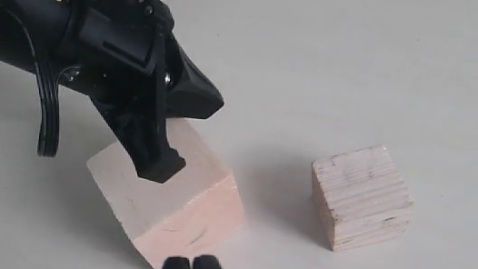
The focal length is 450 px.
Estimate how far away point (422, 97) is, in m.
0.382
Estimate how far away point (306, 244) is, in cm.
33.8
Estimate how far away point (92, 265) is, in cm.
37.2
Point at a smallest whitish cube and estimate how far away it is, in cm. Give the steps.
Position in the image: (362, 198)
Edges: (350, 151), (373, 243)
Apparent span = √((373 - 350)² + (243 - 151)²) = 95 px
Actual span ≈ 6.8 cm
Depth = focal length × actual span / apparent span = 450 × 6.8 / 95 = 32.2 cm
